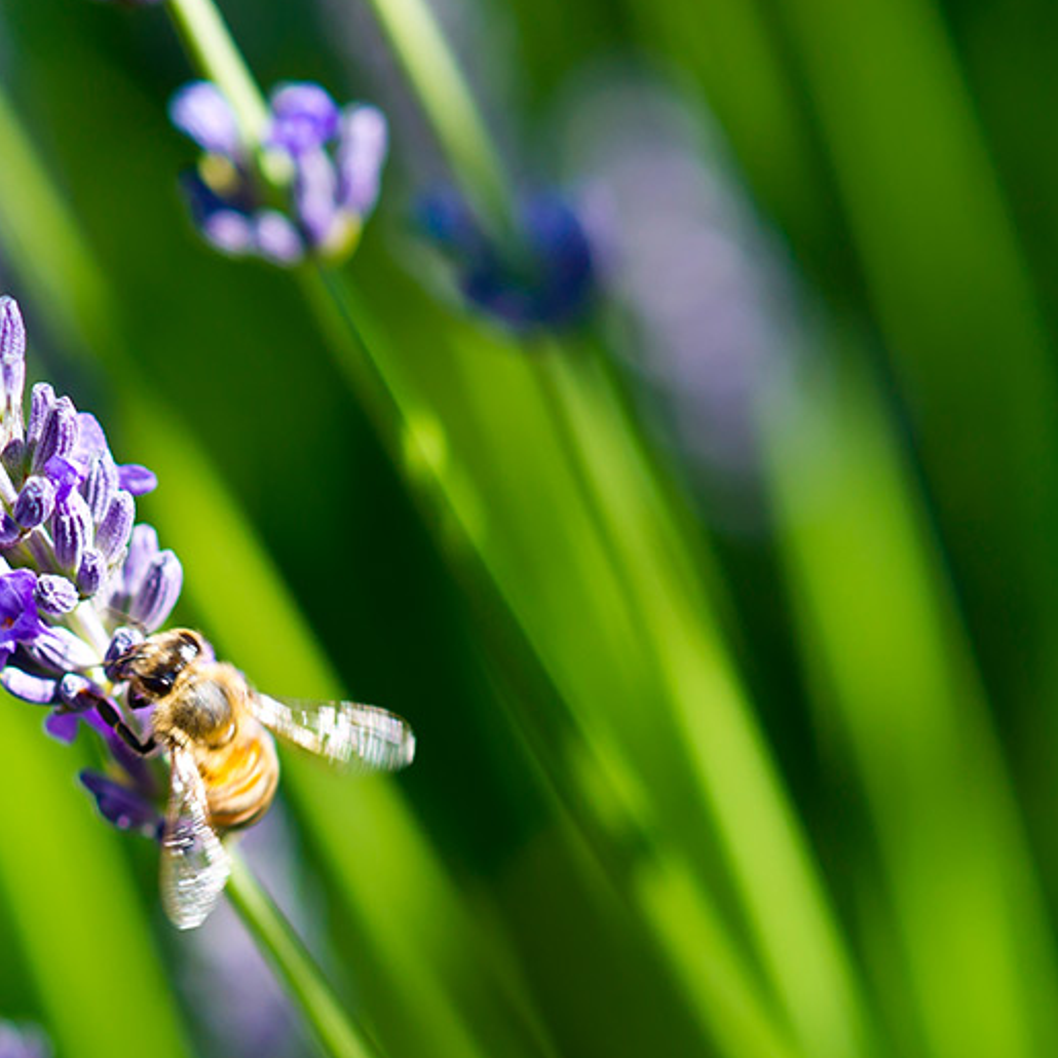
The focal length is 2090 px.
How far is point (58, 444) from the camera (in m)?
0.091
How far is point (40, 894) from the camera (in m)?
0.177
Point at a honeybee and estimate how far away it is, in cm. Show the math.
Location: (227, 752)
Edges: (134, 746), (411, 742)
Apparent size = sqrt((411 - 134)^2 + (746 - 742)^2) = 277 px
Actual size ≈ 1.6 cm
Distance from the camera = focal length * actual size / apparent size = 2090 * 1.6 / 277 = 12.1 cm
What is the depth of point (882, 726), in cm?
18.5
